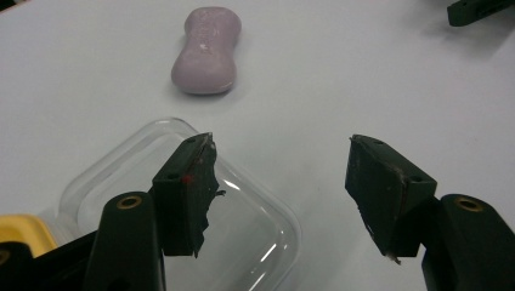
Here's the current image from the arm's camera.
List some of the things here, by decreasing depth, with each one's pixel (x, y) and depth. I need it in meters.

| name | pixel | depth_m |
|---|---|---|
| pink soap bar | [205, 64] | 0.196 |
| clear plastic container | [252, 241] | 0.157 |
| yellow plastic object | [29, 229] | 0.131 |

